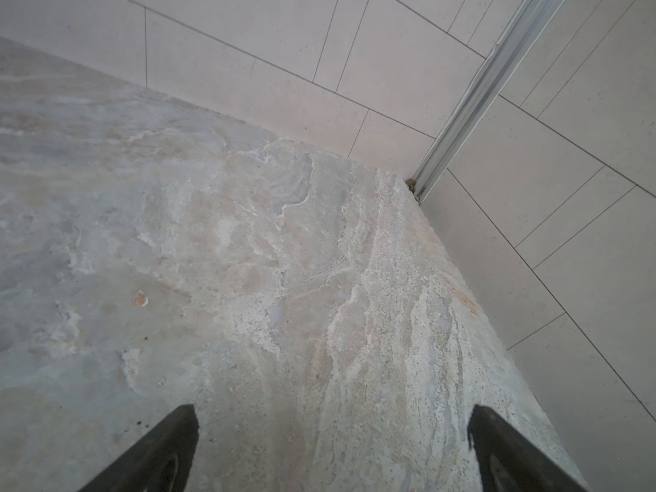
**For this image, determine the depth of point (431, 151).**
0.520 m

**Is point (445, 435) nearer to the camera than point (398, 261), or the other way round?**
point (445, 435)

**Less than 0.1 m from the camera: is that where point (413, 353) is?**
no

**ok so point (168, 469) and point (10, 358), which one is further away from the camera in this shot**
point (10, 358)

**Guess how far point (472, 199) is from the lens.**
0.444 m

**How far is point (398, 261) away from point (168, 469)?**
0.279 m

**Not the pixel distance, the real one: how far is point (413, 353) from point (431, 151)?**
0.400 m

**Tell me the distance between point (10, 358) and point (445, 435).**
0.255 m

